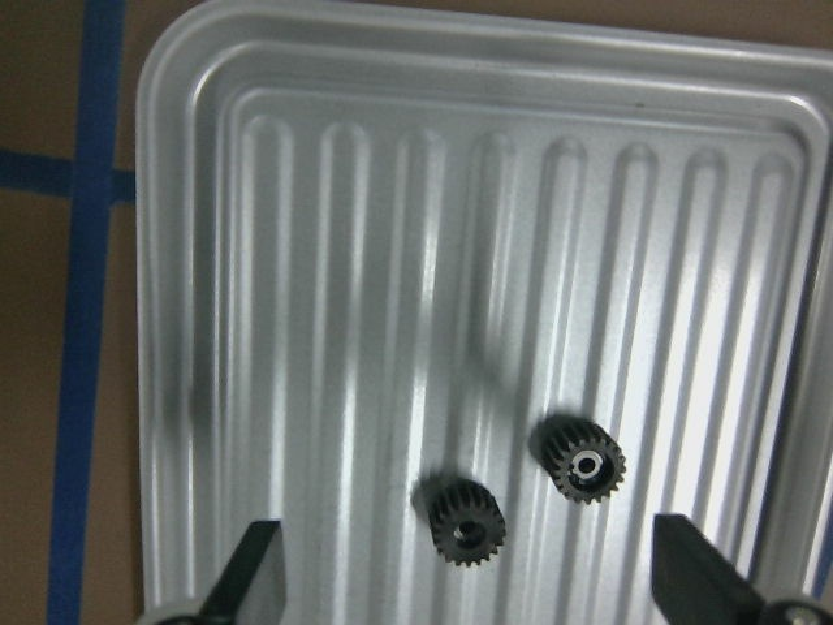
Prompt: I want to know how far the small black bearing gear at pixel (x=466, y=521) is from the camera. I need it in inches. A rough figure will do.
Response: About 7in from the camera.

Prompt: Is the small black bearing gear at pixel (x=466, y=521)'s width bigger than 1.4in?
Response: nope

